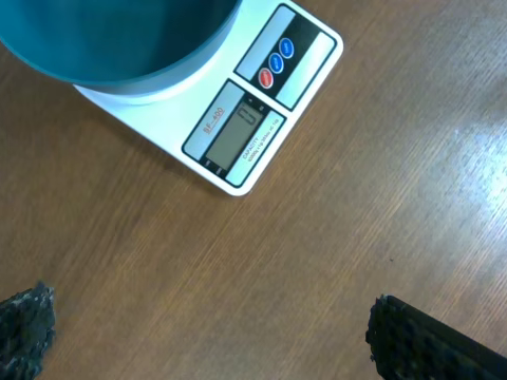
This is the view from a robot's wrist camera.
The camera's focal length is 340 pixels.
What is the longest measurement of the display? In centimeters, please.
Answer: 5.2
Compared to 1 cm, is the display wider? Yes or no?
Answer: Yes.
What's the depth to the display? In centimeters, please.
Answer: 26.8
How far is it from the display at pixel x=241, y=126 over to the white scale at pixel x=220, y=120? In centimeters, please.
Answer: 1.7
